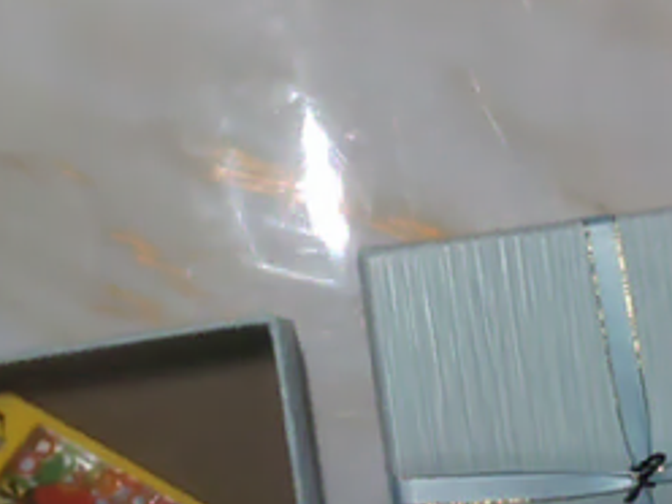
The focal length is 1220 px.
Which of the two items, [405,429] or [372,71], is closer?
[405,429]

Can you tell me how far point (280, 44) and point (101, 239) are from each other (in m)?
0.09

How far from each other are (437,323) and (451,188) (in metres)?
0.06

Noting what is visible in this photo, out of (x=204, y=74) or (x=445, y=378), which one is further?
(x=204, y=74)

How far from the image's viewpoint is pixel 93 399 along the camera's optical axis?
0.40 metres

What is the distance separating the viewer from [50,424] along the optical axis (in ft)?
1.25

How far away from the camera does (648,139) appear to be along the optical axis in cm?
40.3

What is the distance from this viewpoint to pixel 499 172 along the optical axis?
0.40 meters

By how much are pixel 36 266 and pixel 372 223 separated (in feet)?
0.36

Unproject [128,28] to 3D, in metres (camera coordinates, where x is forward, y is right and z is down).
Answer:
(0.409, -0.067, -0.073)

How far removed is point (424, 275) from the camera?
370mm

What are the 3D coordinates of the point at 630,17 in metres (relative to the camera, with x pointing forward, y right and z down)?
(0.407, 0.098, -0.078)

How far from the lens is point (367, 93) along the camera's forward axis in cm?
40.6

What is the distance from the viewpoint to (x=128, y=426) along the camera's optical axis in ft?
1.30

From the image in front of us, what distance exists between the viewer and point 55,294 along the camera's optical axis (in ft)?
1.32

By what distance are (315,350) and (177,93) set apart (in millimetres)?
95

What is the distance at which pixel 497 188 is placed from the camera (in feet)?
1.32

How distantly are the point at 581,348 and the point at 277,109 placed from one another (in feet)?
0.41

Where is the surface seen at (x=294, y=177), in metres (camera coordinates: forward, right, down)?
(0.405, -0.014, -0.024)

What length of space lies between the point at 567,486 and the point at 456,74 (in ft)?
0.46

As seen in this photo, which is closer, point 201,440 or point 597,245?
point 597,245
